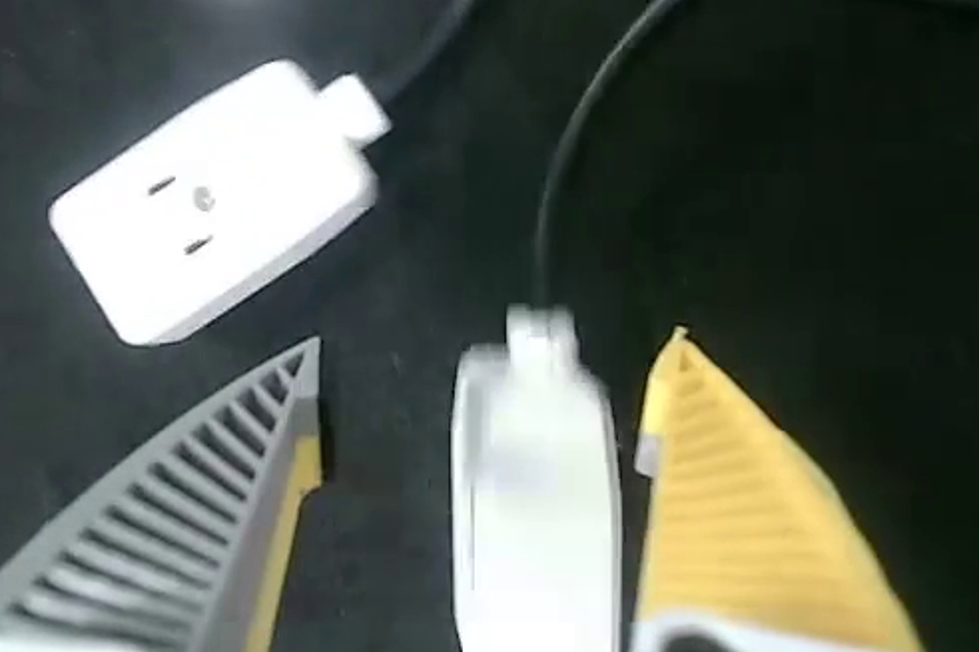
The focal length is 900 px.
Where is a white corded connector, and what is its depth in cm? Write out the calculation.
Pixel: (254, 174)
Endpoints: (90, 287), (372, 99)
Span in the image = √((372 − 90)² + (287 − 99)²) = 339 px
Real span ≈ 5.6 cm
Distance = focal length × real span ÷ span in the image = 900 × 5.6 ÷ 339 = 14.9 cm
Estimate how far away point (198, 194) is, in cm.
15.0
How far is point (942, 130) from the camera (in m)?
0.141
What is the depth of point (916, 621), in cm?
14.1
